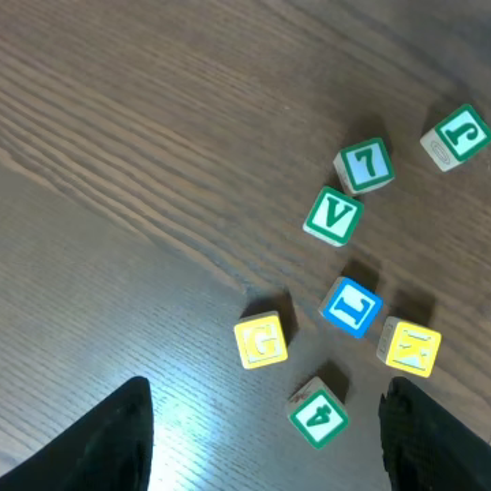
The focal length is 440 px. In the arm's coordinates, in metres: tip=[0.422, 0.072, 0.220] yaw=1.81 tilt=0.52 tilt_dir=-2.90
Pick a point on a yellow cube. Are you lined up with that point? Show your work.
Yellow cube: at (258, 328)
Where the gripper would land: (262, 317)
Offset right in the picture ≈ -0.003 m
Offset up in the picture ≈ -0.007 m
Picture right, in the arm's axes = (cos(yaw), sin(yaw)) = (cos(1.81), sin(1.81)) = (-0.237, 0.972)
Picture up, in the arm's axes = (-sin(yaw), cos(yaw)) = (-0.972, -0.237)
Move = offset right × picture right + offset up × picture up = -0.003 × (-0.237, 0.972) + (-0.007) × (-0.972, -0.237) = (0.008, -0.001) m
New position = tip + move = (0.422, 0.072) + (0.008, -0.001) = (0.430, 0.071) m
Length of the move = √(0.008² + (-0.001)²) = 0.008 m
Lined up (within 0.02 m)? 0.008 < 0.02, so yes
